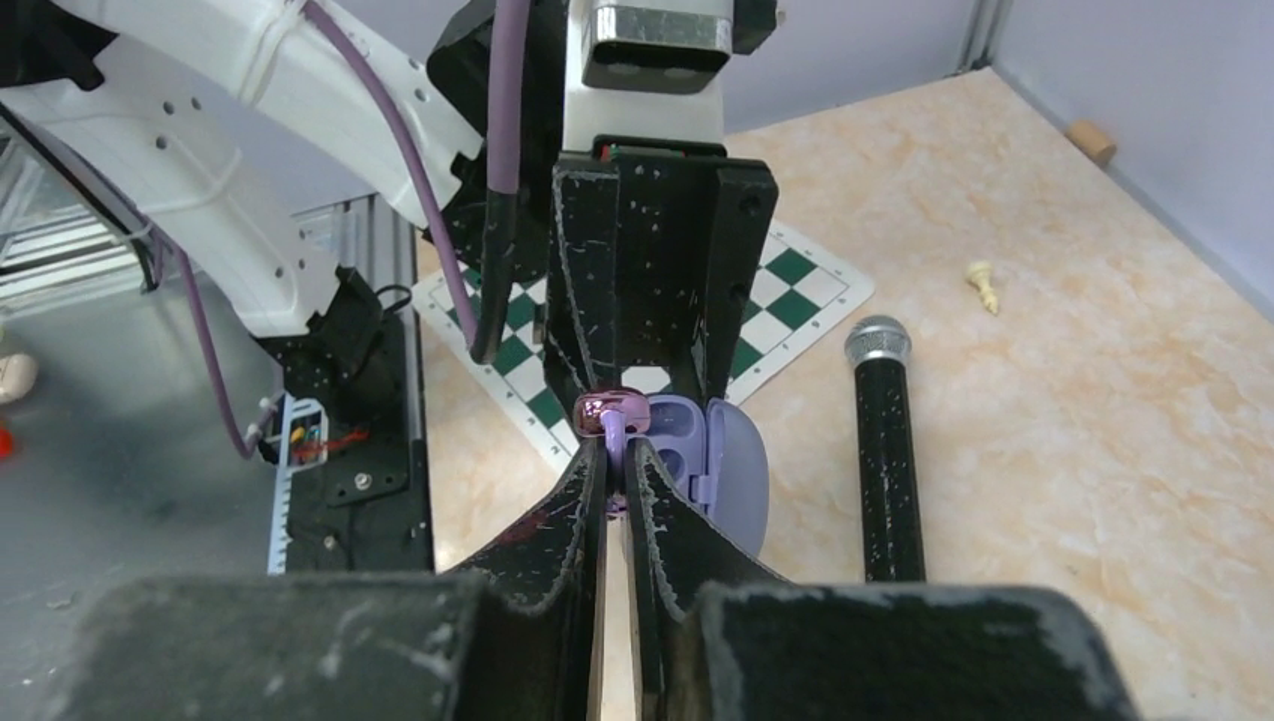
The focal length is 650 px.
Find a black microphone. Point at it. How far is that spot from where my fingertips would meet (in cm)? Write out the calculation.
Where the fingertips would meet: at (620, 454), depth ≈ 14.9 cm
Black microphone: at (878, 344), depth ≈ 50.9 cm
Forward = object depth - fingertip depth = 50.9 - 14.9 = 36.0 cm
Right of the fingertips ≈ 19.3 cm
Down from the fingertips ≈ -3.6 cm
Total distance = √(forward² + right² + down²) = √(36.0² + 19.3² + (-3.6)²) = 41.0 cm
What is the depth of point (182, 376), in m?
0.644
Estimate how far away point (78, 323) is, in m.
0.709
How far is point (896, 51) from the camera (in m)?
0.796
